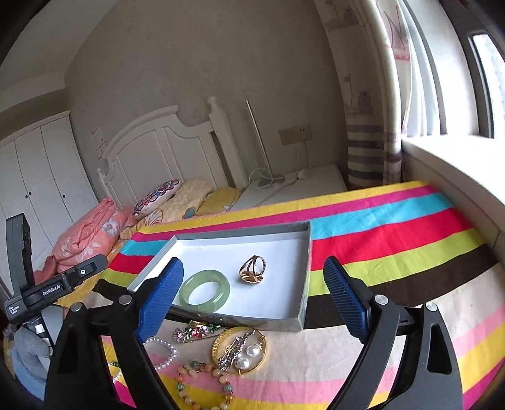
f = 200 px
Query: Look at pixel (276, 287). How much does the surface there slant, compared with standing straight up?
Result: 90°.
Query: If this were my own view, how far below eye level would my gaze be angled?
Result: 24°.
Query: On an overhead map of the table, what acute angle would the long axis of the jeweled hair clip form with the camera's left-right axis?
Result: 16°.
